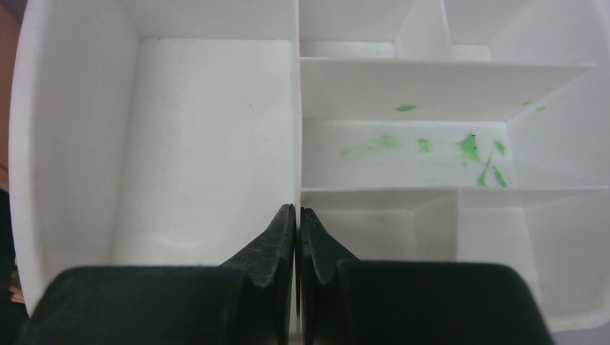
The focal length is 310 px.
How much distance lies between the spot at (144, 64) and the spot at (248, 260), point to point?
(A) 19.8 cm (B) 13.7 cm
(A)
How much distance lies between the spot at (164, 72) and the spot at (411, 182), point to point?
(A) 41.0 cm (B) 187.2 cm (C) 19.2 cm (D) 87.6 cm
(C)
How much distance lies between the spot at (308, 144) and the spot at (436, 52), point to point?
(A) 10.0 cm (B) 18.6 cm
(A)
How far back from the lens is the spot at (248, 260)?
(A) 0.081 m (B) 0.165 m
(A)
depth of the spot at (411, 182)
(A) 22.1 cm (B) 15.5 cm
(A)
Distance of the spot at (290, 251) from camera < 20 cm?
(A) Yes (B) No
(A)
